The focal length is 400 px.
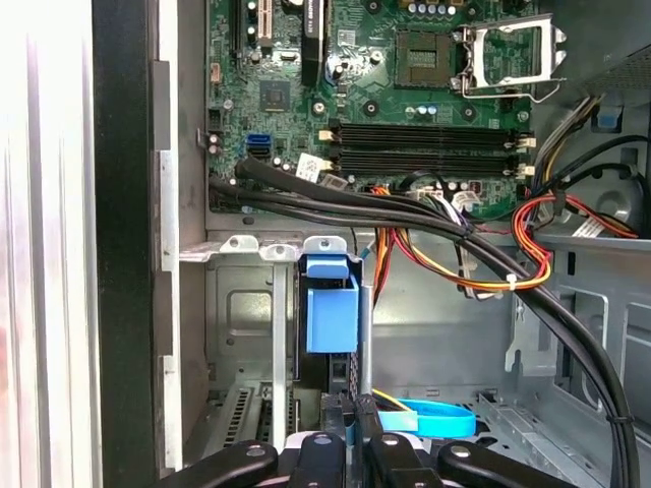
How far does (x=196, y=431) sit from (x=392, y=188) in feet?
0.680

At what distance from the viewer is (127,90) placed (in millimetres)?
137

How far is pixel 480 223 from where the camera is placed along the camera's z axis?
31.0cm

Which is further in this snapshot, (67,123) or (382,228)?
(67,123)

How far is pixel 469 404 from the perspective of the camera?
1.066 feet

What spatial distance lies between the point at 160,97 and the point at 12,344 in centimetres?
27.8

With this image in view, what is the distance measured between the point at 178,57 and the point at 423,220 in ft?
0.517

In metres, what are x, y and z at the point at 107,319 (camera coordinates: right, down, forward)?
(-0.077, 0.025, 0.142)

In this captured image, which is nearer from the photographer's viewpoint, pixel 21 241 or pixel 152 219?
pixel 152 219

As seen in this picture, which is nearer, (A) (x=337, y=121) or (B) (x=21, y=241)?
(A) (x=337, y=121)

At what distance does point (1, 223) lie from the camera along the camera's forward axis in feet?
0.988

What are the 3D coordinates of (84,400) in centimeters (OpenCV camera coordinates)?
(-19.0, 12.0, 31.5)

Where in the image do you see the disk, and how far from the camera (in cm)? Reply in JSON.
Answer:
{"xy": [331, 310], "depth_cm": 16.4}

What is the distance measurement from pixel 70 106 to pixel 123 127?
0.694 ft

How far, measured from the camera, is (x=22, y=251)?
0.304 m

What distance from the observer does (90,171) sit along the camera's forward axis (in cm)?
30.2

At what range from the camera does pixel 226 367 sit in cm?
31.6

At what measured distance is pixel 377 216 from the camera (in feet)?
0.775
